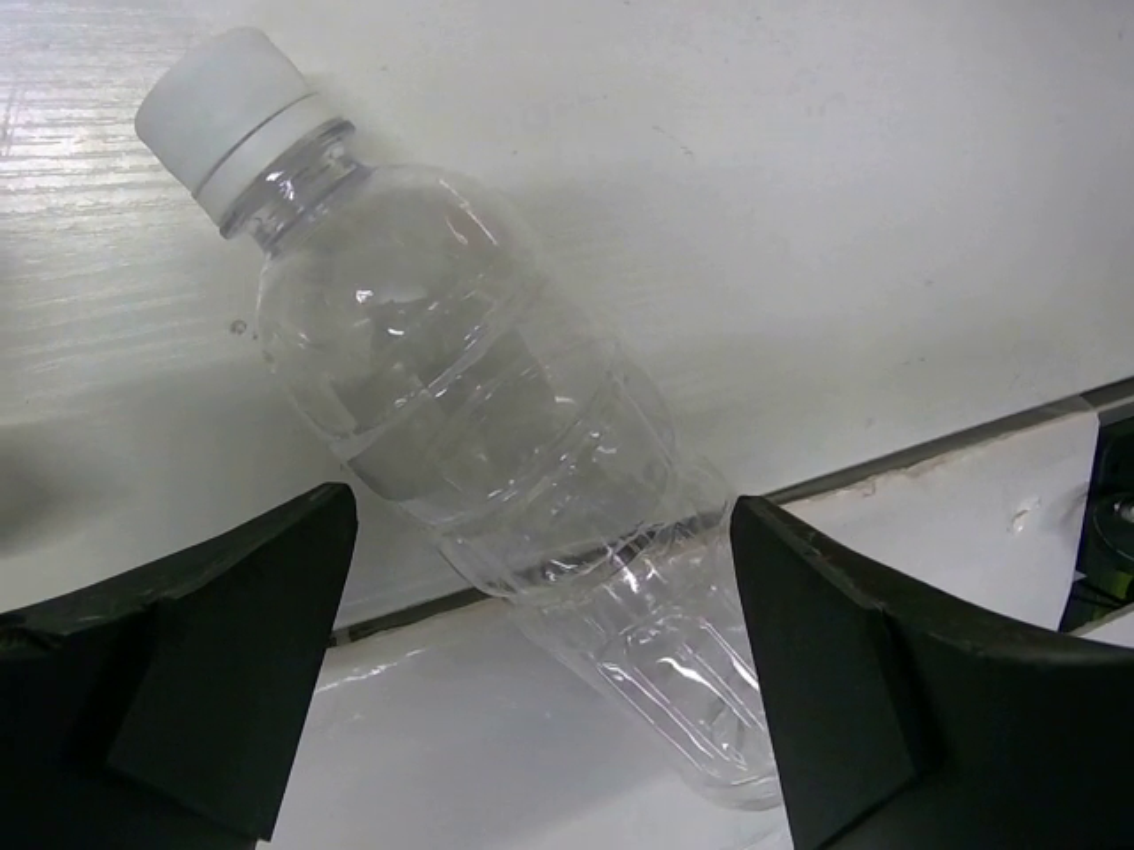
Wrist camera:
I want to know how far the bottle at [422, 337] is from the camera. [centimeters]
16.5 cm
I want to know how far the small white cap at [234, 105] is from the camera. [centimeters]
14.2 cm
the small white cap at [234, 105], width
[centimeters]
3.4 cm
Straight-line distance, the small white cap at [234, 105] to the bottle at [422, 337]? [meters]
0.061 m
